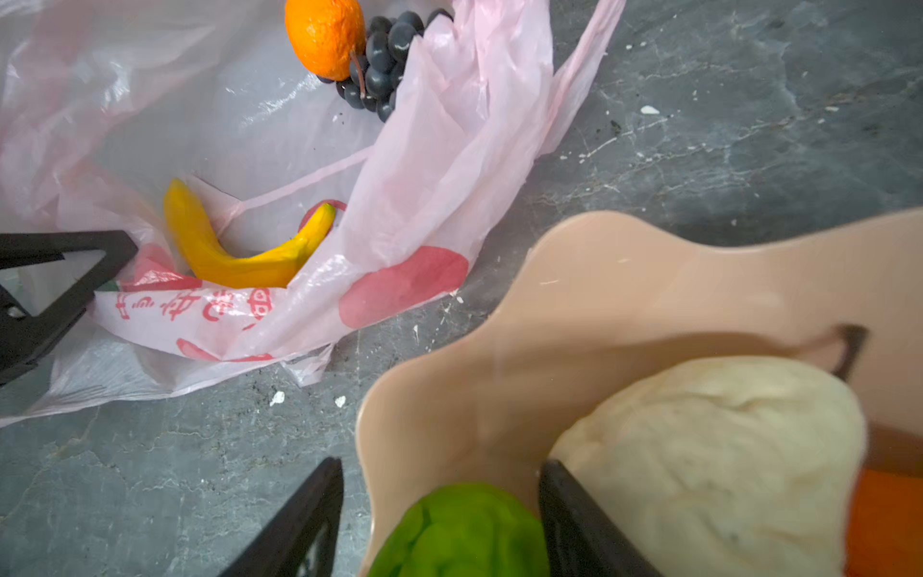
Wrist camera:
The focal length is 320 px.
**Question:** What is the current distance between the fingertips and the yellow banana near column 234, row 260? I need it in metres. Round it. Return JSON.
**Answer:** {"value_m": 0.22}

